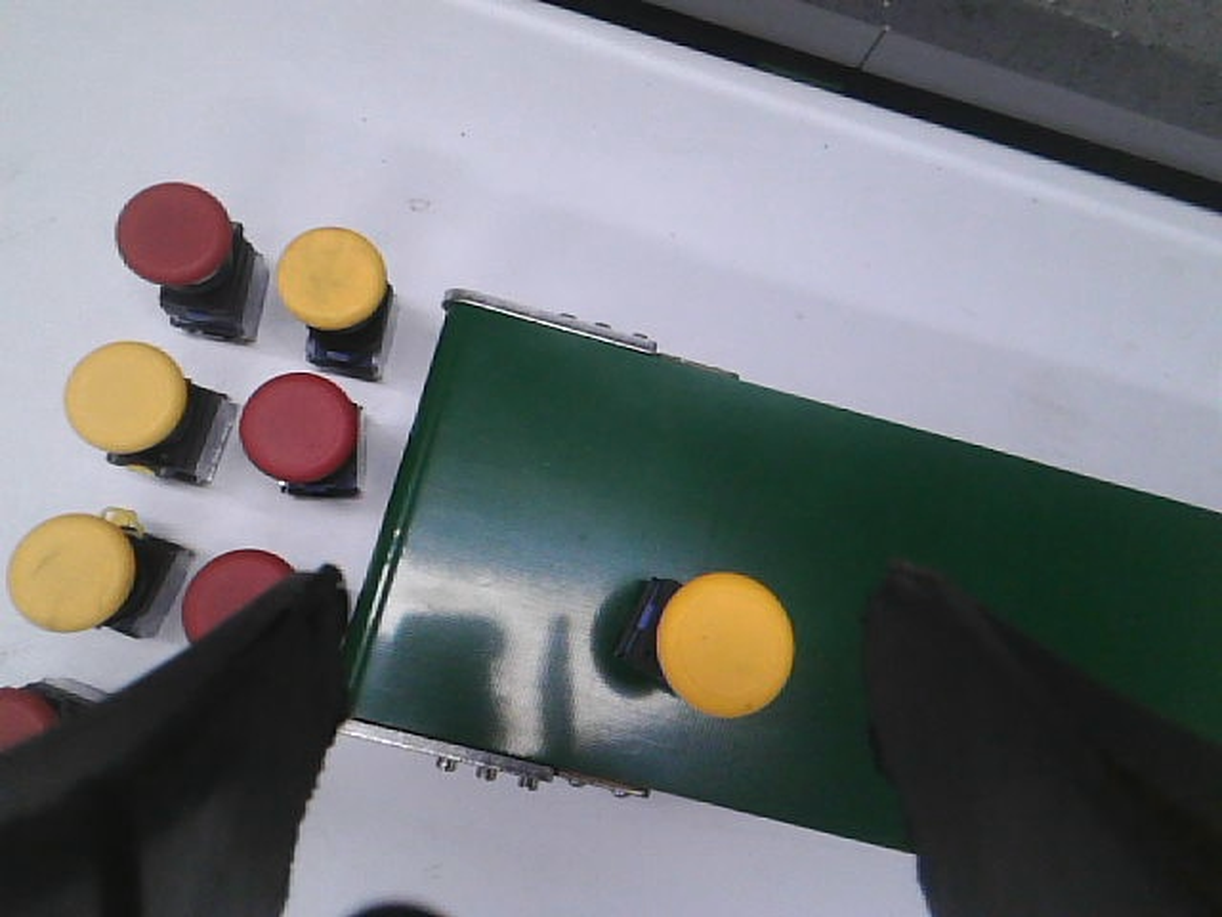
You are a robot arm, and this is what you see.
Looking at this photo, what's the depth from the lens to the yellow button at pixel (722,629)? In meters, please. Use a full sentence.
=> From the lens, the yellow button at pixel (722,629) is about 0.253 meters away.
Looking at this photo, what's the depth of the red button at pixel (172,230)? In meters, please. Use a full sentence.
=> From the lens, the red button at pixel (172,230) is about 0.326 meters away.
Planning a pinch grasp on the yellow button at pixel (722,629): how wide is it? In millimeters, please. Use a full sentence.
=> A grasp on the yellow button at pixel (722,629) requires a jaw opening of about 37 millimeters.
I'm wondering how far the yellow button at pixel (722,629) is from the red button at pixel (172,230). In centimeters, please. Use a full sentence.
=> The real-world distance between the red button at pixel (172,230) and the yellow button at pixel (722,629) is approximately 23.1 centimeters.
